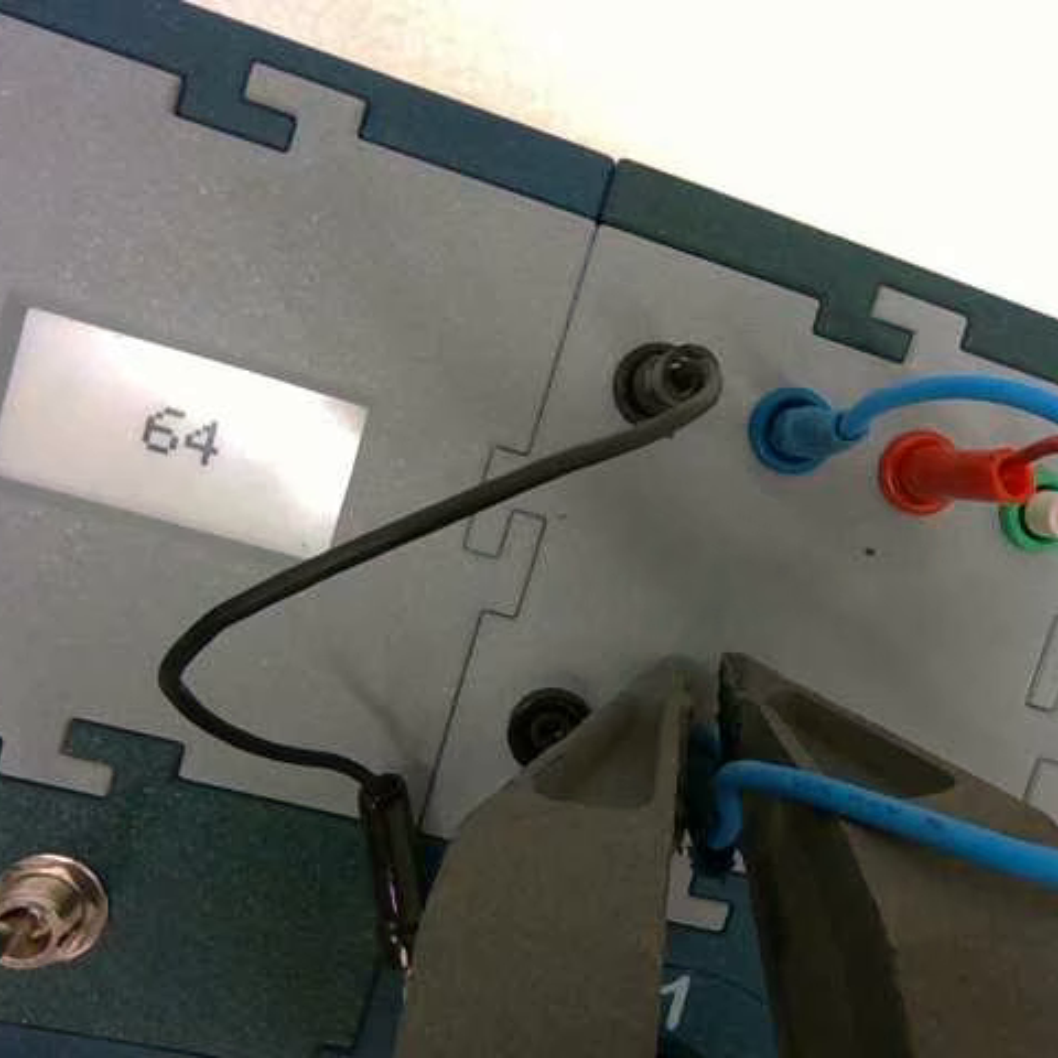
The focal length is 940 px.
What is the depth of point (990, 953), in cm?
7.1
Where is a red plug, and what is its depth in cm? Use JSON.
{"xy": [931, 472], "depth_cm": 14.7}
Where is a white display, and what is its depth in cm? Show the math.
Location: (150, 430)
Endpoints: (7, 389), (347, 484)
Apparent size = sqrt((347 - 7)^2 + (484 - 389)^2) = 353 px
Real size: about 4.9 cm
Distance = focal length * real size / apparent size = 940 * 4.9 / 353 = 13.0 cm
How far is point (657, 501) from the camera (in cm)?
15.0
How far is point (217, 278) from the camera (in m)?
0.14
